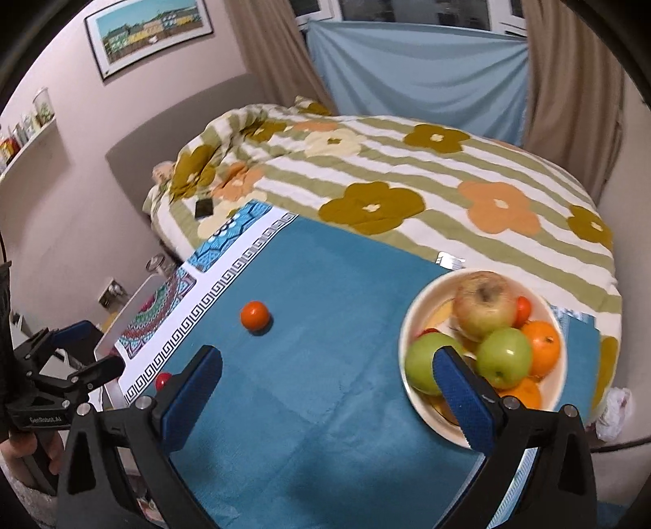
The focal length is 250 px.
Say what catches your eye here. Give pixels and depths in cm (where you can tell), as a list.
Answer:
- red fruit (163, 381)
- large yellow-red apple (484, 305): 19.7 cm
- flowered striped quilt (407, 183): 70.9 cm
- dark phone (204, 208): 86.4 cm
- cream bowl (411, 318): 23.6 cm

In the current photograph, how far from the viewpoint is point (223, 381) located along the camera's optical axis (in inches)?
10.45

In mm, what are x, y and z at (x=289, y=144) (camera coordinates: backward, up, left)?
(-1009, 609, 168)

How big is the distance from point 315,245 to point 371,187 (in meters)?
0.46

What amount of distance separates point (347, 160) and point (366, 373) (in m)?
0.82

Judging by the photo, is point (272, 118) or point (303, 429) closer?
point (303, 429)

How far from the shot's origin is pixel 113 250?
0.99 meters

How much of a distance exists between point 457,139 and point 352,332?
0.99 m

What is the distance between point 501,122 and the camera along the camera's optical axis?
90.4 cm

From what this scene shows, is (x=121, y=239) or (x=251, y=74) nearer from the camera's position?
(x=121, y=239)

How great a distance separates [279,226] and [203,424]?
0.32 meters

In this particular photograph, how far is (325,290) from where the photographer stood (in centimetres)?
32.0

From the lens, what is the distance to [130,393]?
260mm

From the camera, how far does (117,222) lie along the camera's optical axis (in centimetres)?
96.7

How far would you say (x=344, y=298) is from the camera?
1.007ft

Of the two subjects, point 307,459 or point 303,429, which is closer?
point 307,459

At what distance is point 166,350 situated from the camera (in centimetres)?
30.3

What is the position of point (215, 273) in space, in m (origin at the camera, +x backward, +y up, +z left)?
(-0.376, 0.008, 0.178)
